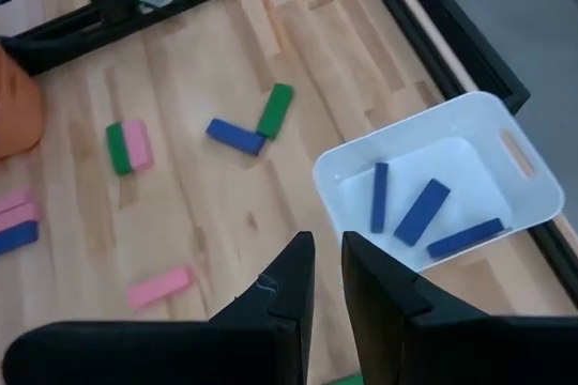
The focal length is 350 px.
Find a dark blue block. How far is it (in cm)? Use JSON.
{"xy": [472, 235], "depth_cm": 35.0}
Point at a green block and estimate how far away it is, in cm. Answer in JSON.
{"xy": [271, 122], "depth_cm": 44.0}
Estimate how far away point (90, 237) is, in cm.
44.3
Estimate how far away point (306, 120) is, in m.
0.45
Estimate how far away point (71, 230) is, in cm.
45.1
